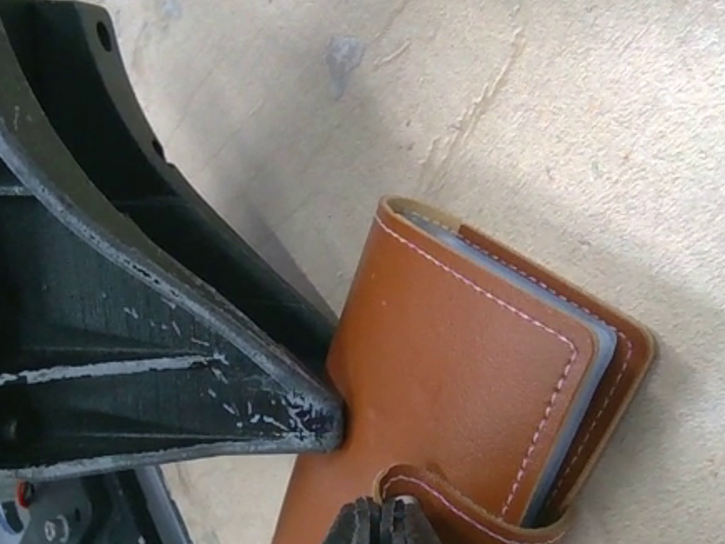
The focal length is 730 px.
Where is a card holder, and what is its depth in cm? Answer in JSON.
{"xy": [465, 357], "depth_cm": 15.2}
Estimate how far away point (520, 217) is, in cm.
16.8
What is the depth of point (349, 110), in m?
0.21
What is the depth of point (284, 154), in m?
0.23
